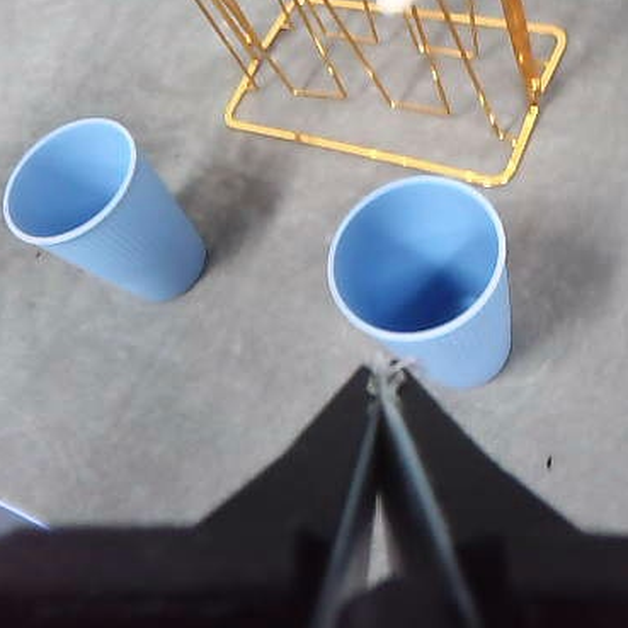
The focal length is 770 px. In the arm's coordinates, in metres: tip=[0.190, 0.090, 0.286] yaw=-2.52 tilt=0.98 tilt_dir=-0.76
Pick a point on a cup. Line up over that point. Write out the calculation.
Cup: pixel (424, 274)
Going straight down, the gripper lands at: (540, 610)
Offset right in the image ≈ -0.042 m
Offset up in the image ≈ 0.158 m
Image right, in the arm's axes = (cos(yaw), sin(yaw)) = (cos(-2.52), sin(-2.52)) = (-0.813, -0.582)
Image up, in the arm's axes = (-sin(yaw), cos(yaw)) = (0.582, -0.813)
Move = offset right × image right + offset up × image up = -0.042 × (-0.813, -0.582) + 0.158 × (0.582, -0.813) = (0.126, -0.104) m
Goal = tip + move = (0.190, 0.090) + (0.126, -0.104) = (0.316, -0.014) m
Distance to move = √(0.126² + (-0.104)²) = 0.163 m
Already lined up (within 0.02 m)? 0.163 ≥ 0.02, so no
